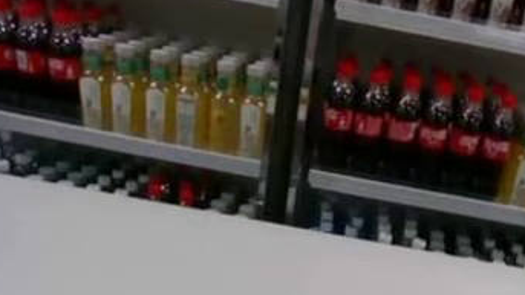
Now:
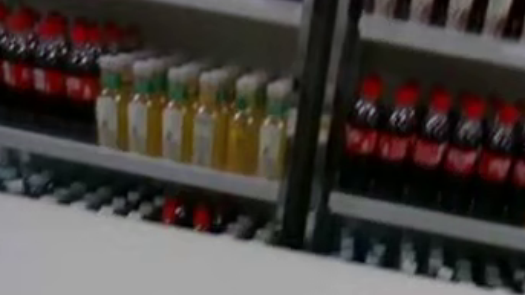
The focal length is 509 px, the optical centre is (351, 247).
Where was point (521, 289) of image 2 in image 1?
[490, 258]
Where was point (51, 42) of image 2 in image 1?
[31, 22]
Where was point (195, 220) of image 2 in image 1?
[179, 197]
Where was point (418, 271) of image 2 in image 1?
[394, 242]
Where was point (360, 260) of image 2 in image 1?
[339, 233]
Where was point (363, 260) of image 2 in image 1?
[342, 233]
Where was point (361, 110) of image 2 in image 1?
[338, 90]
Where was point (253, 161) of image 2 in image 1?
[235, 139]
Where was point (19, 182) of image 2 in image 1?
[4, 162]
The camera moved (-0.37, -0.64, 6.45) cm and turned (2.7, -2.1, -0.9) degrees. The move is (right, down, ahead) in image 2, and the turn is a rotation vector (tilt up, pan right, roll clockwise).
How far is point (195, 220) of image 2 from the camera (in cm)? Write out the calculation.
Same point in image 1: (179, 197)
Lens distortion: small
With the camera's turn undone = (179, 197) rotated by (-2.7, 2.1, 0.9) degrees = (201, 219)
Disparity in x = 201 - 195 = 6 px, too small to triangulate
Depth ≈ 115.1 cm
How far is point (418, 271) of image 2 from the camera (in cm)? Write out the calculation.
Same point in image 1: (394, 242)
Lens distortion: small
With the camera's turn undone = (394, 242) rotated by (-2.7, 2.1, 0.9) degrees = (413, 267)
Disparity in x = 413 - 418 = -5 px, too small to triangulate
Depth ≈ 116.3 cm
